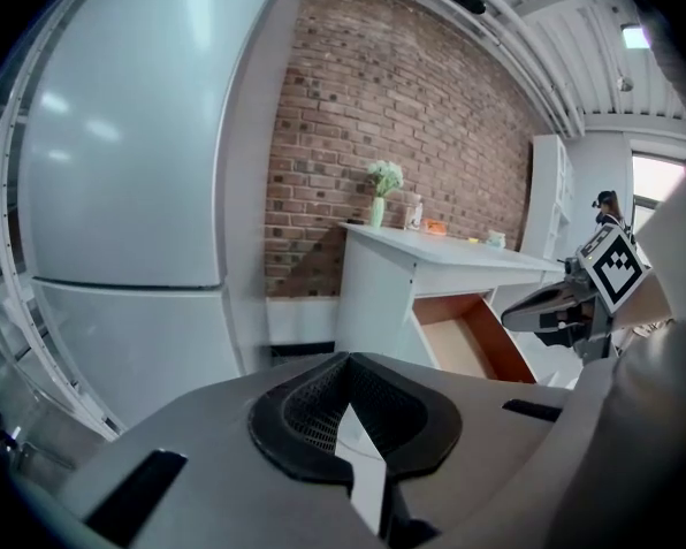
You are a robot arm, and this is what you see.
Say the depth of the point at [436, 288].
32.2 cm
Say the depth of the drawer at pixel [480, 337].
41.9 cm
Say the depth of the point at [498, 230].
112.9 cm
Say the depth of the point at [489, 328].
39.5 cm
